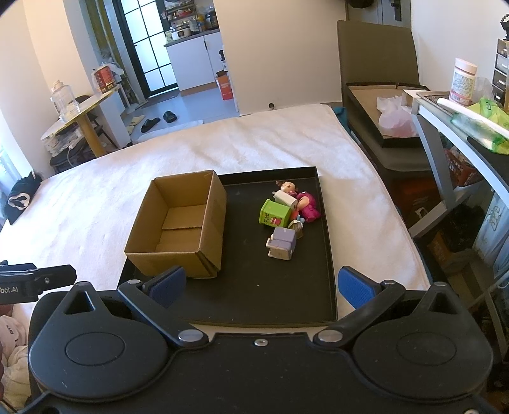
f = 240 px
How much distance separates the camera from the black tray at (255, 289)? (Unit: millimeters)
366 millimeters
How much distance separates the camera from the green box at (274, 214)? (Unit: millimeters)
410 millimeters
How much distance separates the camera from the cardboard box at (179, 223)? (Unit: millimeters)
475 millimeters
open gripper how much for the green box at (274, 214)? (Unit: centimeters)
5.1 centimeters
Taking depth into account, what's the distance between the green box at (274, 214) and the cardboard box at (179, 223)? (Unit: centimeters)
20.5 centimeters
